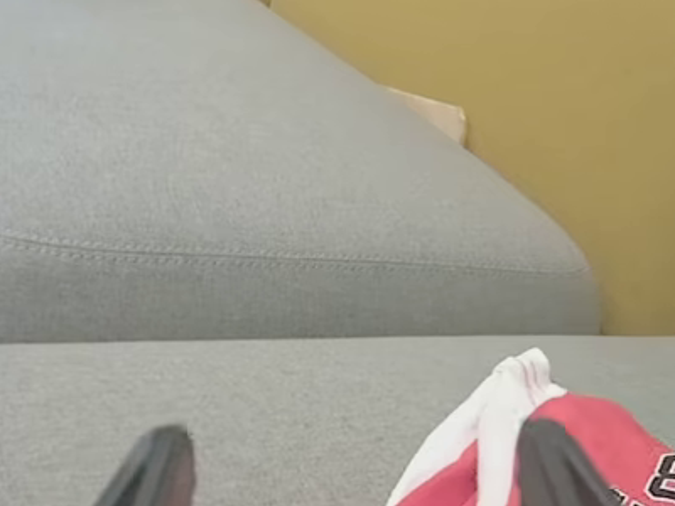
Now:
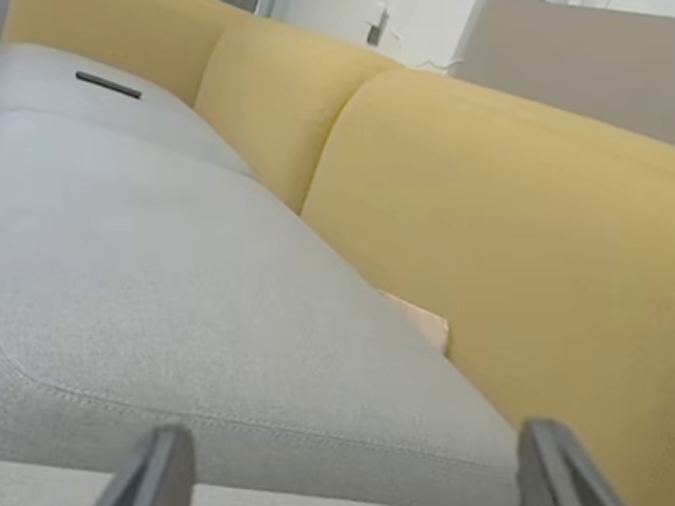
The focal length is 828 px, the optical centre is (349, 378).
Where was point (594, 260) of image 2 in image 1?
[642, 11]
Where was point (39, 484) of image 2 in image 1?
[25, 372]
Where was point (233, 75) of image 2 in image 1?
out of view
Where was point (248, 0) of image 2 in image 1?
out of view
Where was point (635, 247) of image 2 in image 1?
out of view
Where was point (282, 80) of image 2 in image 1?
out of view
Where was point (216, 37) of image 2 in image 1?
out of view
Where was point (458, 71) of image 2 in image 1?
out of view
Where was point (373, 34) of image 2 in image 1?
out of view
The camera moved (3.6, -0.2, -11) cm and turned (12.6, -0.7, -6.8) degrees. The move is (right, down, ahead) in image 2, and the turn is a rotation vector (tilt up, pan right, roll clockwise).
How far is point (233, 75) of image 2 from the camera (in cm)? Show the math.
Match in image 1: out of view, so can't triangulate
Estimated depth ~ 235.3 cm
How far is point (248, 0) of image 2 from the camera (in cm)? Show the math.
Match in image 1: out of view, so can't triangulate
Estimated depth ~ 354.7 cm
